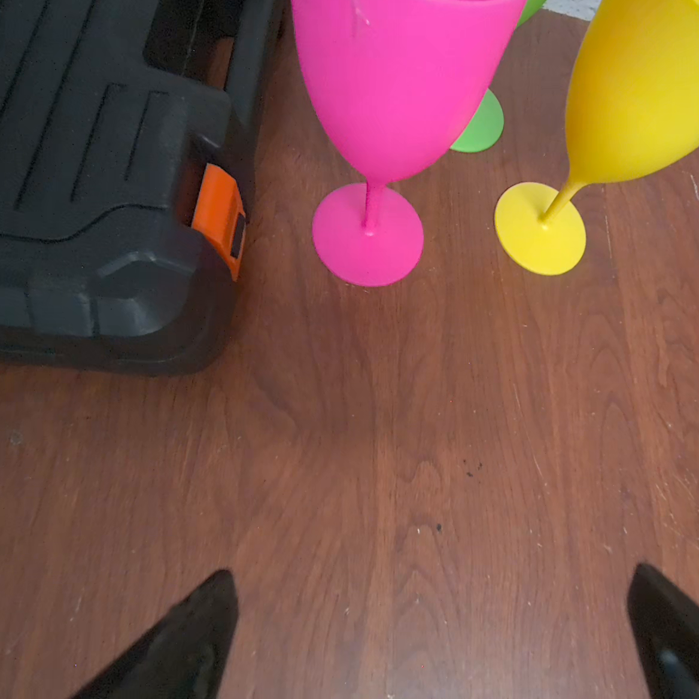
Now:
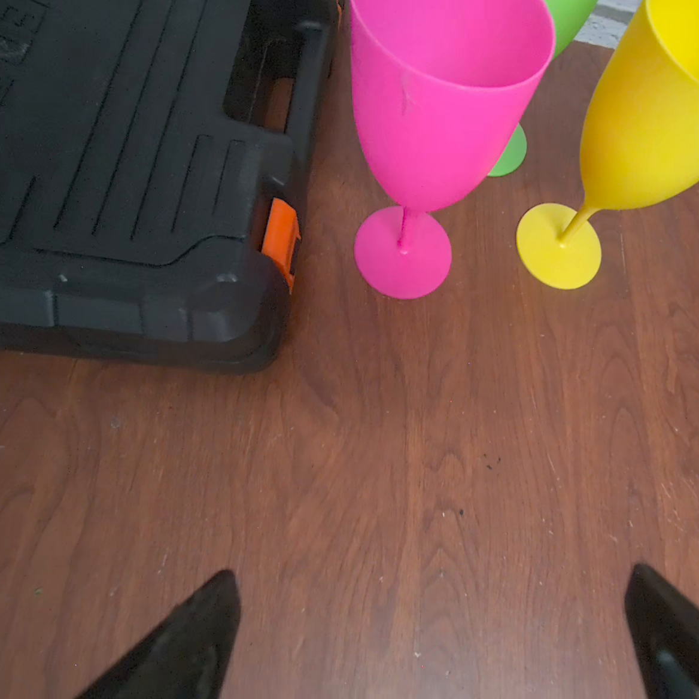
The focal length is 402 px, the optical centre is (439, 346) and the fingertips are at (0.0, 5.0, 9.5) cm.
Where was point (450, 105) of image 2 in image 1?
[415, 22]
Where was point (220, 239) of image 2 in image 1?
[134, 209]
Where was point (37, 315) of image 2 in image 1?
out of view
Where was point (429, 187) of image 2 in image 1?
[392, 141]
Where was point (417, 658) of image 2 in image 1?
out of view
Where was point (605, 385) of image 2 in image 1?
[594, 379]
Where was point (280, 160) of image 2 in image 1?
[214, 118]
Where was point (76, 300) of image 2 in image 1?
out of view
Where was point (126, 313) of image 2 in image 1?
[8, 301]
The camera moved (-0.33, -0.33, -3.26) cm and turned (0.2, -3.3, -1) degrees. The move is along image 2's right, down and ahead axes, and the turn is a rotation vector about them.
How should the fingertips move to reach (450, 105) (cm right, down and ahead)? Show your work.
Same point in image 1: (415, 22)
Lens distortion: small
With the camera's turn undone = (415, 22) rotated by (-0.2, 3.3, 1) degrees = (444, 25)
Parallax in y = 25 - 105 = -80 px
Pixels from centre = 25 - 346 = -321 px
Depth = (focal length × move down - pixels from centre × move ahead) / parallax = (402 × (-0.33) - (-321) × (-3.26)) / (-80) = (-132.66 - 1046.46) / (-80) = -1179.12 / (-80) = 14.7 cm
Right of the camera ≈ 0.4 cm
Down from the camera ≈ -8.2 cm
Offset = (right, down, depth) - fingertips = (0.4, -8.2, 14.7) - (0.0, 5.0, 9.5) = (0.4, -13.2, 5.2) cm
Between the fingers? no
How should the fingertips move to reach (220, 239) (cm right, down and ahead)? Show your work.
Same point in image 1: (134, 209)
Lens distortion: small
With the camera's turn undone = (134, 209) rotated by (-0.2, 3.3, 1) degrees = (172, 211)
Parallax in x = 172 - 220 = -48 px
Pixels from centre = 172 - 439 = -267 px
Depth = (focal length × move right - pixels from centre × move ahead) / parallax = (402 × (-0.33) - (-267) × (-3.26)) / (-48) = (-132.66 - 870.42) / (-48) = -1003.08 / (-48) = 20.9 cm
Right of the camera ≈ -11.4 cm
Down from the camera ≈ -5.2 cm
Offset = (right, down, depth) - fingertips = (-11.4, -5.2, 20.9) - (0.0, 5.0, 9.5) = (-11.4, -10.2, 11.4) cm
Between the fingers? no
